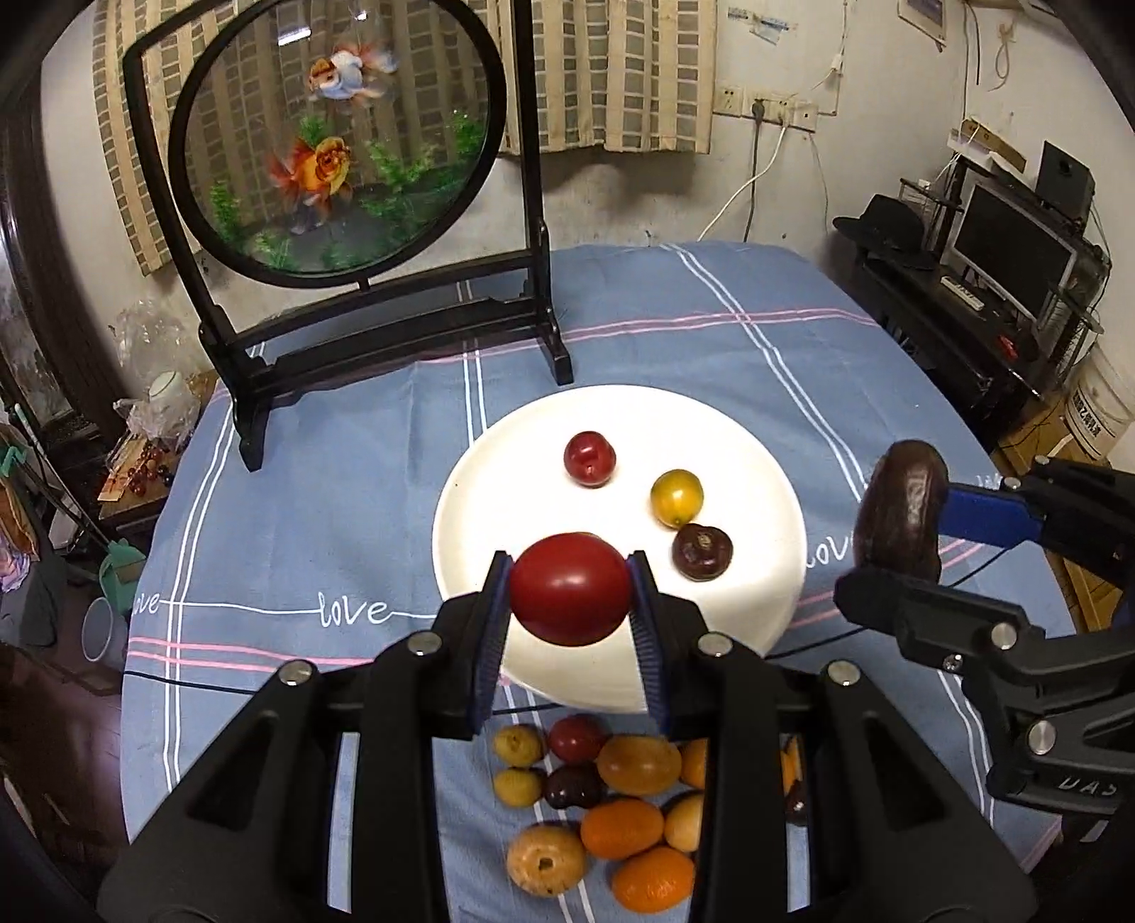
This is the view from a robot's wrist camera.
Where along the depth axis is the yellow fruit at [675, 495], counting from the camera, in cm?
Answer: 29.1 cm
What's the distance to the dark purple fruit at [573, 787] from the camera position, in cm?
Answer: 18.7 cm
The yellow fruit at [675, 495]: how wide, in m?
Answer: 0.038 m
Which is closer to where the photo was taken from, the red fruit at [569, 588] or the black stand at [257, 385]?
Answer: the red fruit
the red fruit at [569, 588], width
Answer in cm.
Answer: 3.1 cm
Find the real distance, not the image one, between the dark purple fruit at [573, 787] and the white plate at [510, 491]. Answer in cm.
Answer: 21.4 cm
